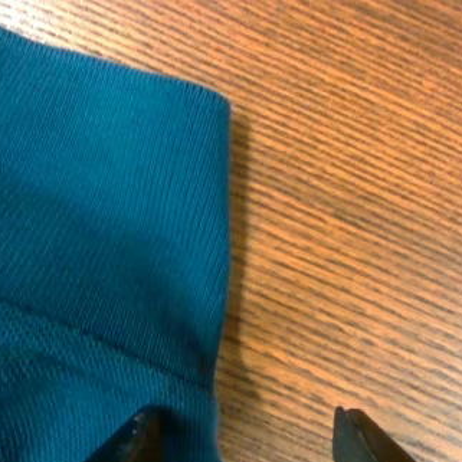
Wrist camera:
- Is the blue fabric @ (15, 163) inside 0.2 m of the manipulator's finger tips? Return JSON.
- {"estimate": true}
